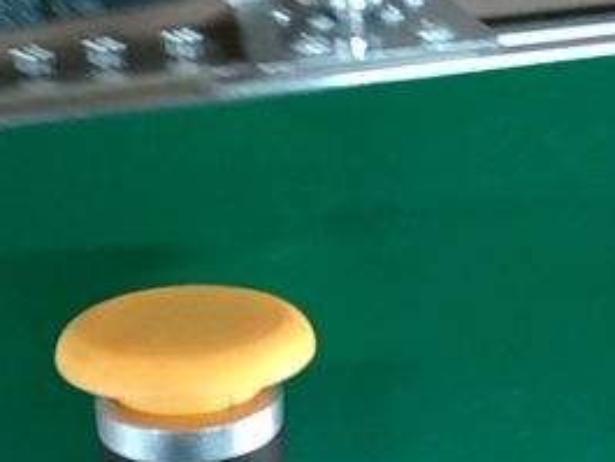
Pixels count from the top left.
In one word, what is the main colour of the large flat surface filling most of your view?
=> Green
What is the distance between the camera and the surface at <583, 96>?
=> Around 18.2 centimeters.
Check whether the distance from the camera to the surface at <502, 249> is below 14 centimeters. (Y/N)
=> N
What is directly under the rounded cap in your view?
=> A silver metal ring
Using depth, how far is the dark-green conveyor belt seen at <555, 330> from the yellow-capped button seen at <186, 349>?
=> Best guess: 10.5 centimeters.
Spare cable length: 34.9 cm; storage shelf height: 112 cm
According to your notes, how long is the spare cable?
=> 34.9 cm
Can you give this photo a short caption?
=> Mushroom-shaped button before a flat surface
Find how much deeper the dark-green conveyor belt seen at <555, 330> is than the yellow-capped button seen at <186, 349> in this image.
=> Looks like 7.6 centimeters.
